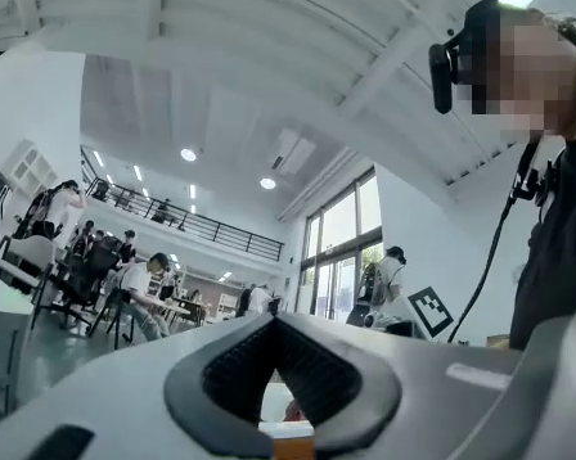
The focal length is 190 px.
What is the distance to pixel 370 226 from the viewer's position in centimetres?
426.9

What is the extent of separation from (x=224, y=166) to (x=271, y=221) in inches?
114.41

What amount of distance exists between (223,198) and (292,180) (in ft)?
9.091

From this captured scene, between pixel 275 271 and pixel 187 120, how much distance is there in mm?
6185

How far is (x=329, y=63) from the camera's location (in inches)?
51.53

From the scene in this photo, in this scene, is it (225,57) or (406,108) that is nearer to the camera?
(225,57)

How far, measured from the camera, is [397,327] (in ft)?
0.619

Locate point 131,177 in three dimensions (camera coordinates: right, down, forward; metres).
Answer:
(-6.063, -1.991, 6.052)

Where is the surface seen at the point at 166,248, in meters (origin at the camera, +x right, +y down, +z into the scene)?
(-4.219, 0.695, 6.031)

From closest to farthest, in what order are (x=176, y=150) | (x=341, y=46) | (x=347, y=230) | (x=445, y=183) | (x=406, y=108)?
(x=341, y=46)
(x=406, y=108)
(x=445, y=183)
(x=347, y=230)
(x=176, y=150)

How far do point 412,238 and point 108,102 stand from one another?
9675mm

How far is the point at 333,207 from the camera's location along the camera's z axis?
6.020 meters

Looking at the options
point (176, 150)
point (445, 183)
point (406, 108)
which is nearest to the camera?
point (406, 108)

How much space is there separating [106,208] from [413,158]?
26.798 feet

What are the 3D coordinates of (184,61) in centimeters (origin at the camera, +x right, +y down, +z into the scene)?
(-84.8, -142.6, 116.2)

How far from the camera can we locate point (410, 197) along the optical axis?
3.055 meters

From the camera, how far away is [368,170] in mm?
4850

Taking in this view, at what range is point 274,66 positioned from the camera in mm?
1376

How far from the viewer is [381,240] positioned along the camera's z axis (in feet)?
12.626

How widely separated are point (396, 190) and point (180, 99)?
6.389 meters

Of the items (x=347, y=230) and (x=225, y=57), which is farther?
(x=347, y=230)

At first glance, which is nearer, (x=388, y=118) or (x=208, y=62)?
(x=208, y=62)

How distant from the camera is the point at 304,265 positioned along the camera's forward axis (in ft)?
20.685
